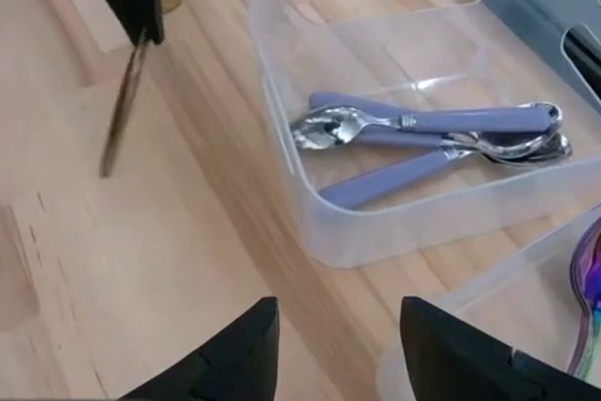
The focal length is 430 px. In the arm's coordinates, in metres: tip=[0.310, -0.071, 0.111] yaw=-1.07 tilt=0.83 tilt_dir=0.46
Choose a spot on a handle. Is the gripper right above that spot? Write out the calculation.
Handle: pixel (357, 191)
Where the gripper would land: (316, 381)
Gap right in the image ≈ 0.024 m
Gap up in the image ≈ 0.109 m
Image right, in the arm's axes = (cos(yaw), sin(yaw)) = (cos(-1.07), sin(-1.07)) = (0.480, -0.877)
Image up, in the arm's axes = (-sin(yaw), cos(yaw)) = (0.877, 0.480)
Move = gap right × image right + gap up × image up = 0.024 × (0.480, -0.877) + 0.109 × (0.877, 0.480) = (0.107, 0.031) m
Goal = tip + move = (0.310, -0.071) + (0.107, 0.031) = (0.417, -0.040) m
Distance to move = √(0.107² + 0.031²) = 0.111 m
Lined up (within 0.02 m)? 0.111 ≥ 0.02, so no
